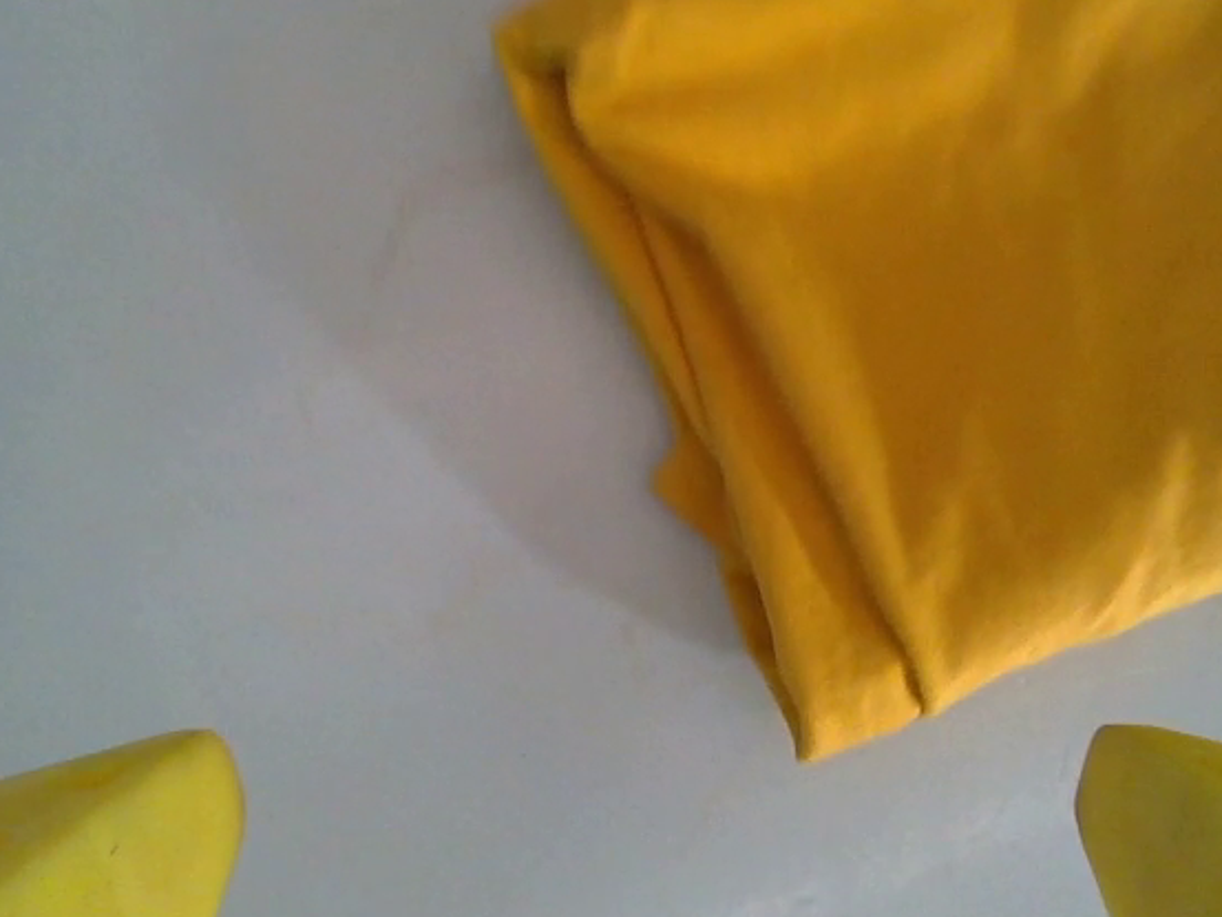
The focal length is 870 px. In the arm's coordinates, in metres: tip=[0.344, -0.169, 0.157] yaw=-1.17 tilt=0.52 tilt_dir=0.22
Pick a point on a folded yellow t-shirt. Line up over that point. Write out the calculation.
Folded yellow t-shirt: pixel (973, 299)
Going straight down, the gripper lands at: (603, 614)
Offset right in the picture ≈ 0.096 m
Offset up in the picture ≈ 0.080 m
Picture right, in the arm's axes = (cos(yaw), sin(yaw)) = (cos(-1.17), sin(-1.17)) = (0.390, -0.921)
Picture up, in the arm's axes = (-sin(yaw), cos(yaw)) = (0.921, 0.390)
Move = offset right × picture right + offset up × picture up = 0.096 × (0.390, -0.921) + 0.080 × (0.921, 0.390) = (0.111, -0.057) m
New position = tip + move = (0.344, -0.169) + (0.111, -0.057) = (0.455, -0.226) m
Length of the move = √(0.111² + (-0.057)²) = 0.125 m
Lined up to begin with (within 0.02 m)? 0.125 ≥ 0.02, so no
